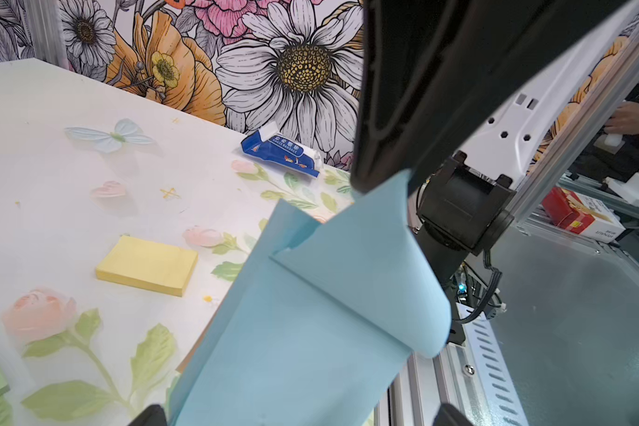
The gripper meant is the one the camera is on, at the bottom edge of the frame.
claw tip to the yellow square at pixel column 147, row 264 distance (cm)	26.1
